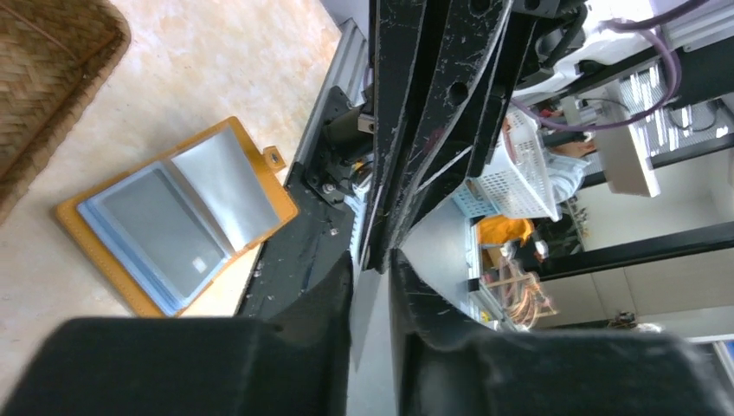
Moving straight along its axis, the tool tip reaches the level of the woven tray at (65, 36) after 6 inches.
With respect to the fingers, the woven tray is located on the left.
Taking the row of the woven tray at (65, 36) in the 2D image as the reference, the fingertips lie below it.
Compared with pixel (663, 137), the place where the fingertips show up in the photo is lower.
